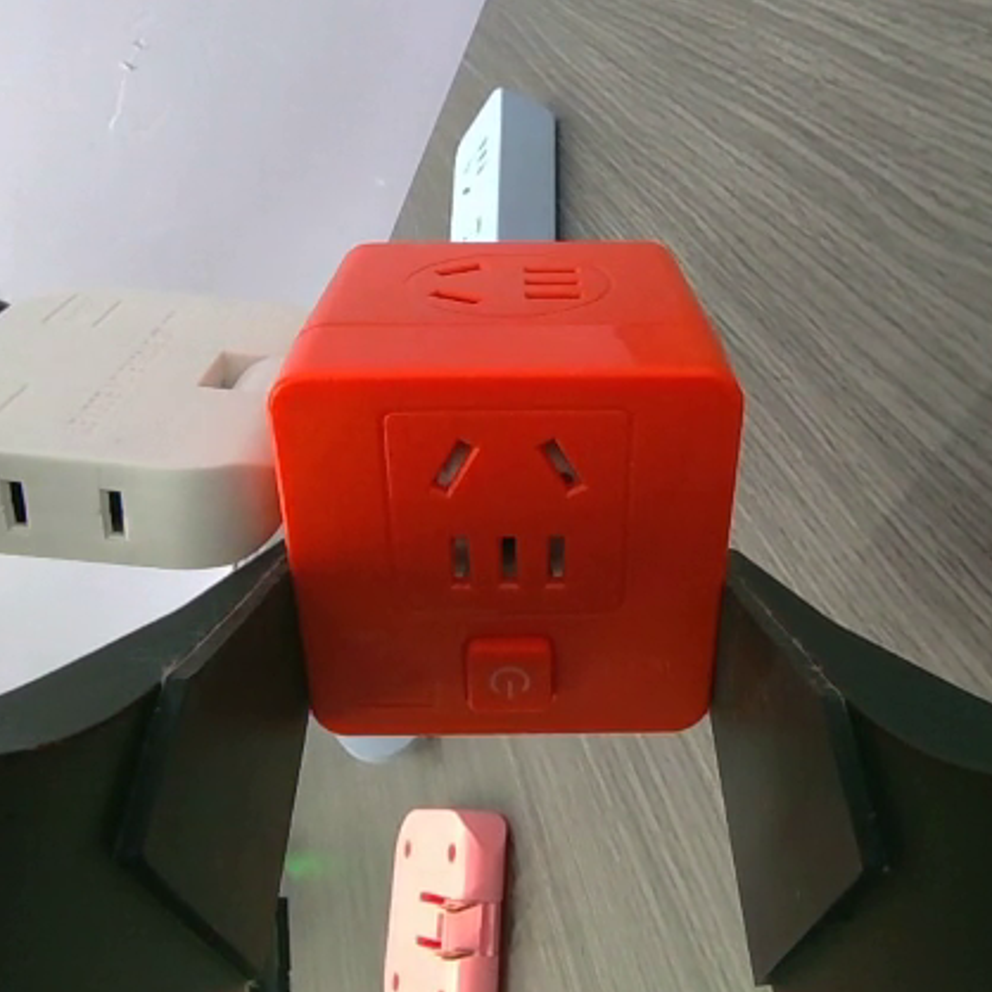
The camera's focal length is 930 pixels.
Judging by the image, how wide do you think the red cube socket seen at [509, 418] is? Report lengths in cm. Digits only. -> 5.7
